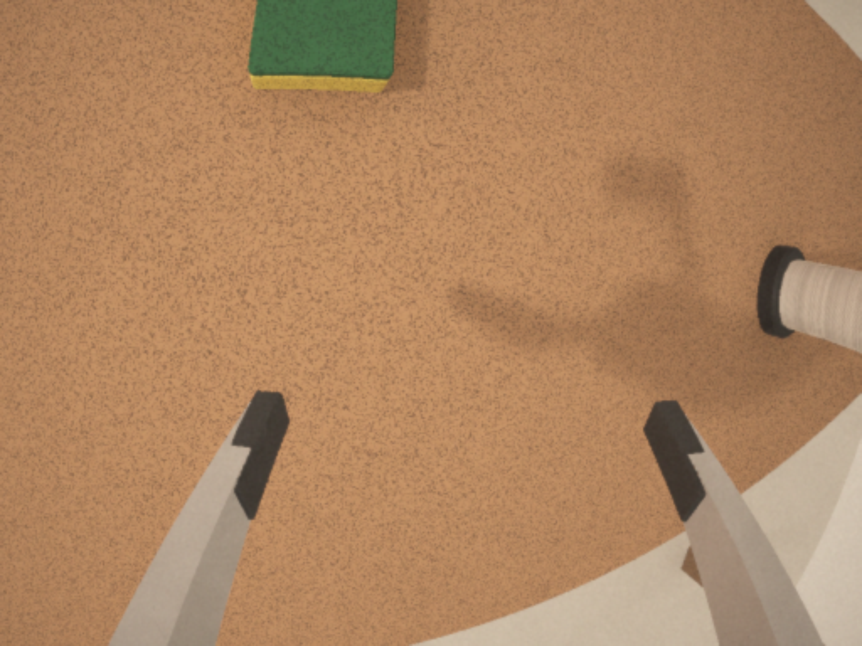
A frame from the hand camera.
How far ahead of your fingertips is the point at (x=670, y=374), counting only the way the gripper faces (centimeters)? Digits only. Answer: 15.1
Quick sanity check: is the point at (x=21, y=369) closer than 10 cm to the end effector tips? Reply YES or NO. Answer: NO
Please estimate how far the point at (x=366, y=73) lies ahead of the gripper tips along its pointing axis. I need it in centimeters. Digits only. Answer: 11.3
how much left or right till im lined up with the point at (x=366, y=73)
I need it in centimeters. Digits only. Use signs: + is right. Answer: -4.2
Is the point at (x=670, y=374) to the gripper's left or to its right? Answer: right
